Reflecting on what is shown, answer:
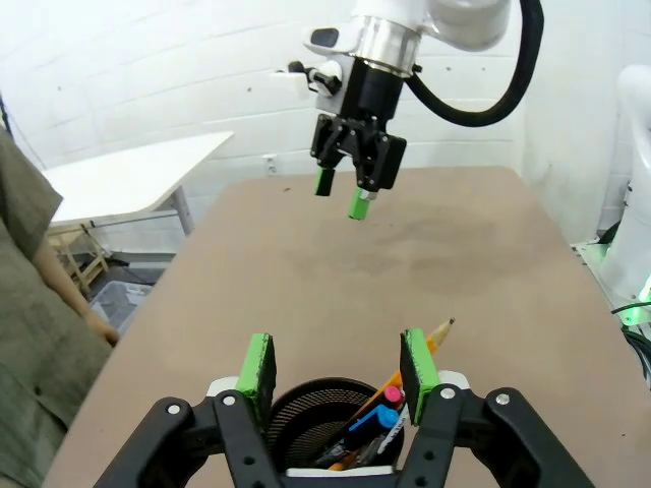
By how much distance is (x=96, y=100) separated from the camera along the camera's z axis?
1.468 metres

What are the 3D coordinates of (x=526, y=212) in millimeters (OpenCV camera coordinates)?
(301, -54, 495)

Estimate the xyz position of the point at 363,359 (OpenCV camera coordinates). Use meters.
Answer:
(0.036, 0.103, 0.331)

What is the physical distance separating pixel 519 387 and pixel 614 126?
1637mm

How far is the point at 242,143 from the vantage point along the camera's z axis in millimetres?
1530

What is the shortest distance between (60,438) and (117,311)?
1.016 m

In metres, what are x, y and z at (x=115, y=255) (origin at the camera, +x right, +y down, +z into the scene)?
(-1.231, 0.040, 1.925)

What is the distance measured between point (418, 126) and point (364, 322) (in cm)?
123.3

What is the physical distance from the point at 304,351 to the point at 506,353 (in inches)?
7.63

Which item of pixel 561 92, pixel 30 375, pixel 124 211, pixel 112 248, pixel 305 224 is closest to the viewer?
pixel 30 375

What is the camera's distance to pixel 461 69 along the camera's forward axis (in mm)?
1268

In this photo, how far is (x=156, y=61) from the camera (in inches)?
53.01

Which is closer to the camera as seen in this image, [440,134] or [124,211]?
[124,211]

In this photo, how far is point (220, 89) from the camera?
1.403m

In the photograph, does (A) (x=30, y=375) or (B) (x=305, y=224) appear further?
(B) (x=305, y=224)

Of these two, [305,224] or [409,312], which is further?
[305,224]

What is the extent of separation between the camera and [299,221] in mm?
537

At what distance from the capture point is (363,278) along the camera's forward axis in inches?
16.60

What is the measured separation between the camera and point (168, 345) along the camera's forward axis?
368 millimetres

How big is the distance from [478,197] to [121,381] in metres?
0.548

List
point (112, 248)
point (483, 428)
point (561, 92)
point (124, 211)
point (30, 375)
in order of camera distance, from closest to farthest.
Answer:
point (483, 428) → point (30, 375) → point (124, 211) → point (561, 92) → point (112, 248)

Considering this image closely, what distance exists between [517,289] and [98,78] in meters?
1.875

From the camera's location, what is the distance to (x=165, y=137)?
1.556 metres
